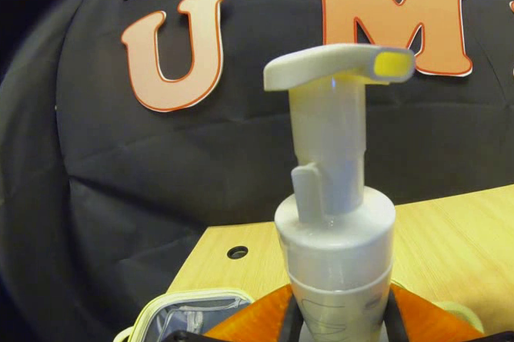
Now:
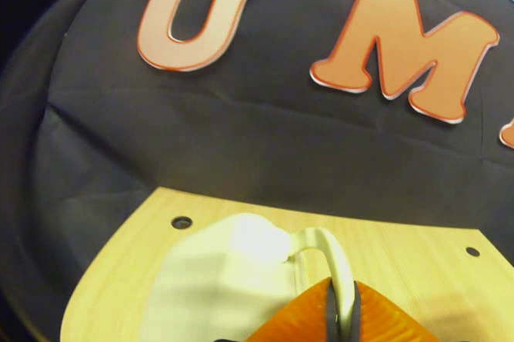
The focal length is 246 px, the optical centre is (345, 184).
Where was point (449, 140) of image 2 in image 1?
[469, 94]
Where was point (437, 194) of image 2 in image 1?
[481, 153]
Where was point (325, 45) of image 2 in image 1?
[313, 40]
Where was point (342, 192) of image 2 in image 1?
[390, 178]
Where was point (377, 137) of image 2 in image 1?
[401, 112]
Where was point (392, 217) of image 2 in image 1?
[447, 191]
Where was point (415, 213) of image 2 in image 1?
[469, 179]
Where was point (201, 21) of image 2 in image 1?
[187, 55]
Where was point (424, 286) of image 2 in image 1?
[506, 247]
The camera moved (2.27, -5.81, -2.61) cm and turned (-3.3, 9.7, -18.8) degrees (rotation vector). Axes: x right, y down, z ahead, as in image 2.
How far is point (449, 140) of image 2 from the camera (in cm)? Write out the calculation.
Match in image 1: (469, 94)
Lens distortion: too large to triangulate
Estimated depth ≈ 60.1 cm
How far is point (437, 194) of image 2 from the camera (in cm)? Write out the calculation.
Match in image 1: (481, 153)
Lens distortion: too large to triangulate
Estimated depth ≈ 71.4 cm
